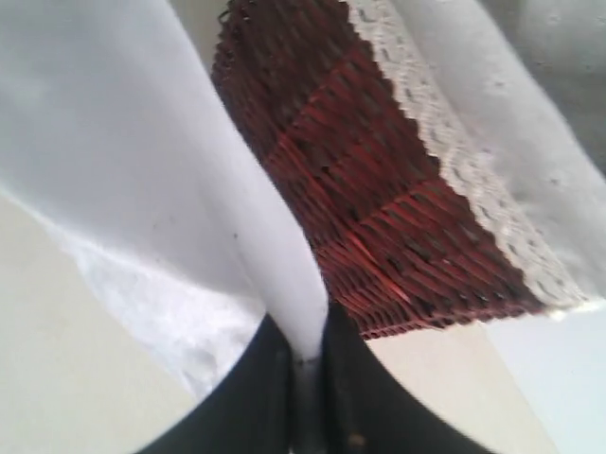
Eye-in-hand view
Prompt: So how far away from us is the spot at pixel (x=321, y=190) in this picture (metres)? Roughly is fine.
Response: 0.33 metres

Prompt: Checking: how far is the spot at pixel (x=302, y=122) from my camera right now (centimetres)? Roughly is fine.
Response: 32 centimetres

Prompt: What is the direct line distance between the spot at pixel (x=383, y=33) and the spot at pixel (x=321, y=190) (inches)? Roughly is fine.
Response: 5 inches

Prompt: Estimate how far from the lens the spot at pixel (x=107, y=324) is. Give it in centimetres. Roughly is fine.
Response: 44 centimetres

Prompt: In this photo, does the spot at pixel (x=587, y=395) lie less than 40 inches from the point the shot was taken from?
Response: Yes

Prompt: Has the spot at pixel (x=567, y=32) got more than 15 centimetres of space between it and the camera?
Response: Yes

